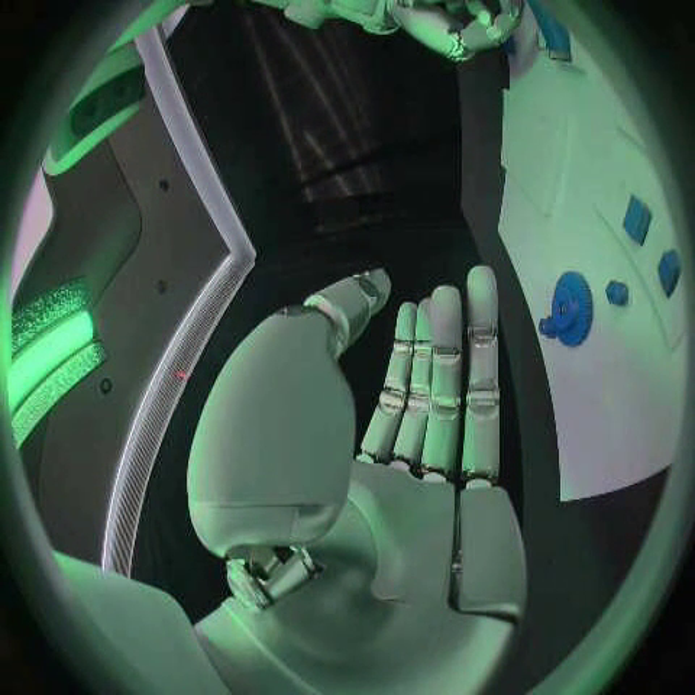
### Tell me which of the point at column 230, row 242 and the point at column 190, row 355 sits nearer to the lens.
the point at column 190, row 355

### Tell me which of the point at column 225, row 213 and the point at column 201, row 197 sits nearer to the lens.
the point at column 201, row 197

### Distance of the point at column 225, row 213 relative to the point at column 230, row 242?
24 centimetres

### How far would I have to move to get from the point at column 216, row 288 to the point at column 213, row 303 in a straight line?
10 centimetres

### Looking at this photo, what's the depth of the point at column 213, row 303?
126 centimetres

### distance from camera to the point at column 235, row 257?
142 centimetres

